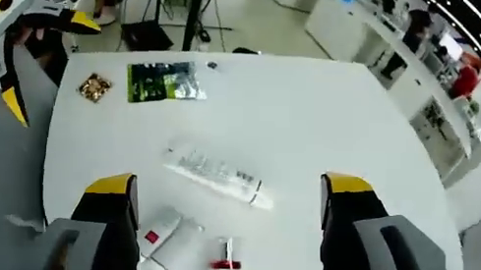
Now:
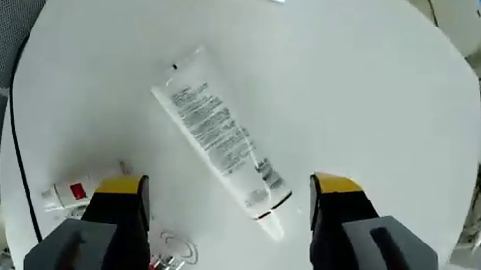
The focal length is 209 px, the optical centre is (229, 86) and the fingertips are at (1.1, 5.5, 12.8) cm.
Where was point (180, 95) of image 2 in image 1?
[182, 161]
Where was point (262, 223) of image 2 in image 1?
[256, 201]
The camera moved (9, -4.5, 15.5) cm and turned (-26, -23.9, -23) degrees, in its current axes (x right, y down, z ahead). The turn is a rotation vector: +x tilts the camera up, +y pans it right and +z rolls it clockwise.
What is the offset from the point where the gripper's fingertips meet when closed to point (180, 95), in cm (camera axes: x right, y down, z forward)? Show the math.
Match in image 1: (182, 161)
Lens distortion: too large to triangulate
Estimated depth ≈ 17.8 cm
Right of the camera = (x - centre x) * depth / focal length = (180 - 229) * 17.8 / 209 = -4.2 cm
Down from the camera = (y - centre y) * depth / focal length = (95 - 86) * 17.8 / 209 = 0.8 cm
From the fingertips = (right, down, depth) - fingertips = (-4.2, 0.8, 17.8) - (1.1, 5.5, 12.8) = (-5.3, -4.7, 5.0) cm
Between the fingers? no
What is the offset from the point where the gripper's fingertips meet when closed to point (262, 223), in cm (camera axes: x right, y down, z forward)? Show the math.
Match in image 1: (256, 201)
Lens distortion: noticeable, but triangulation still works here
With the camera's turn undone = (256, 201) rotated by (26, 23.9, 23) degrees = (313, 122)
Shift in y = 122 - 223 = -101 px
Pixels from centre = 122 - 86 = 36 px
Depth = (focal length * move down - pixels from centre * move ahead) / shift = (209 * (-4.5) - 36 * 15.5) / (-101) = (-940.5 - 558) / (-101) = -1498.5 / (-101) = 14.8 cm
Right of the camera ≈ 2.8 cm
Down from the camera ≈ 11.7 cm
From the fingertips = (right, down, depth) - fingertips = (2.8, 11.7, 14.8) - (1.1, 5.5, 12.8) = (1.7, 6.2, 2.0) cm
Between the fingers? no
